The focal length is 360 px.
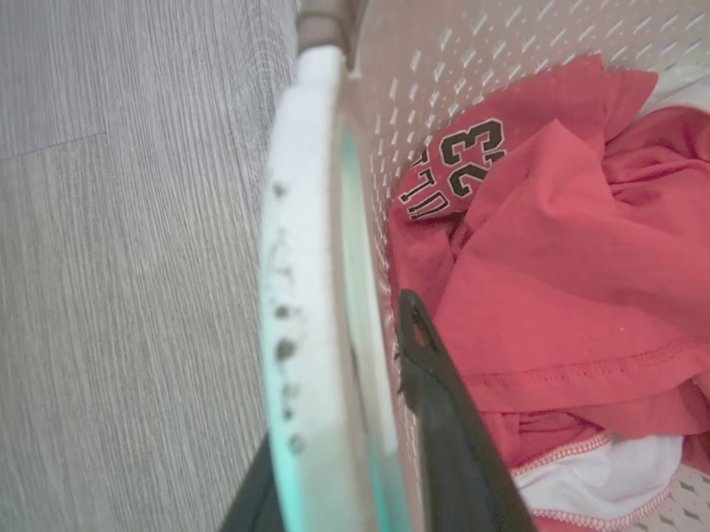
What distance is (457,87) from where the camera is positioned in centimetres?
14.8

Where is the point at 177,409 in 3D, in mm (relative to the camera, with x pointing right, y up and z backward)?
(-103, -84, -220)

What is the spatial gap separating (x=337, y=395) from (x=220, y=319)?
190mm

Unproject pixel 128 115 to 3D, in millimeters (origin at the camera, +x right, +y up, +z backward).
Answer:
(-145, 96, -235)

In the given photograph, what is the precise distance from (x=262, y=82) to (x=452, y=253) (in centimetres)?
16.7

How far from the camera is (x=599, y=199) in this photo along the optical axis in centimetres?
13.1

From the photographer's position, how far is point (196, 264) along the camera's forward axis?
0.743ft

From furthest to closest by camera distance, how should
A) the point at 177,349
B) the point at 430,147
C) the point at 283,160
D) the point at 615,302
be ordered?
the point at 177,349 > the point at 430,147 > the point at 615,302 > the point at 283,160

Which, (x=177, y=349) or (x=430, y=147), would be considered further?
(x=177, y=349)

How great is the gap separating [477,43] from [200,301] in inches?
7.86

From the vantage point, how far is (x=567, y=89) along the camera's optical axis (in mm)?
149

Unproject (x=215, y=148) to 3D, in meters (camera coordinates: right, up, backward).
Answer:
(-0.088, 0.075, -0.231)

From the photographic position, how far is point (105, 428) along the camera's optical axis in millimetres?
222

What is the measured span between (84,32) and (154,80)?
64 millimetres

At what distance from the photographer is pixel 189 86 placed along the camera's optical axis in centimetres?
23.5

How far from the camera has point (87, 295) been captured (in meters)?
0.23

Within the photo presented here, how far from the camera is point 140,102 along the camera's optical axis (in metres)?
0.24

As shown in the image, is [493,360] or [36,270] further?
[36,270]

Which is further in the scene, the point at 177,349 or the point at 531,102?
the point at 177,349

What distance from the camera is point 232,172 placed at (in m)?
0.23

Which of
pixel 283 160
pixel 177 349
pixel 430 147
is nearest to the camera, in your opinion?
pixel 283 160

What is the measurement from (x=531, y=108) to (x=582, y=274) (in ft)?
0.25

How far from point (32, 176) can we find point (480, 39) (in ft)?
0.91
